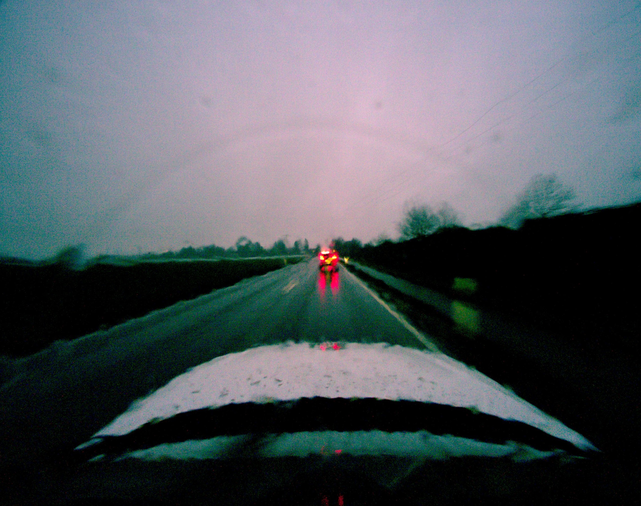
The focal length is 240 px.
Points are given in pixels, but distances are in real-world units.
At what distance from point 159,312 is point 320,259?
1511 cm

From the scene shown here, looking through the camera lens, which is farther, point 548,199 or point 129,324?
point 548,199

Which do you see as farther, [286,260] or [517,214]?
[286,260]

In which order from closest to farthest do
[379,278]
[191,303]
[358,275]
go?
[191,303]
[379,278]
[358,275]

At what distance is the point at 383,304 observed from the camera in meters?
6.99

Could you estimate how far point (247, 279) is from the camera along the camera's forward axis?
17.2m

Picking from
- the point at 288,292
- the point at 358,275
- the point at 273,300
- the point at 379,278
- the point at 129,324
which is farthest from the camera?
the point at 358,275

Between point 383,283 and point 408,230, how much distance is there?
16700 millimetres

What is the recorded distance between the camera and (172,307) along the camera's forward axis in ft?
25.7

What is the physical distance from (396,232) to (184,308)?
24.0 metres

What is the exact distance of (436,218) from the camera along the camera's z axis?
31.7 m

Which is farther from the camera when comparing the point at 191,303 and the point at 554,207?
the point at 554,207

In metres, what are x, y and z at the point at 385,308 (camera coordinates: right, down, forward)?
(1.69, 1.56, 6.67)

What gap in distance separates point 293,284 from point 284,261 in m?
23.2

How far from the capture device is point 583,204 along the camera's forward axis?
1005 cm

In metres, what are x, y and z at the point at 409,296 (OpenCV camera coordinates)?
(3.05, 1.57, 8.59)

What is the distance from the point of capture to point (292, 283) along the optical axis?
475 inches

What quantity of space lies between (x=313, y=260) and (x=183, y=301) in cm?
1311

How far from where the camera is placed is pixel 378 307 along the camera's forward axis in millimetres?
6704

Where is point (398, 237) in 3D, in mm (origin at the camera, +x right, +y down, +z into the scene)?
(8343, -1575, 27332)

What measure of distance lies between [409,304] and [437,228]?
27.5 meters

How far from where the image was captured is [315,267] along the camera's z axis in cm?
2161

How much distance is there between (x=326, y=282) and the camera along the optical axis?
70.6 feet
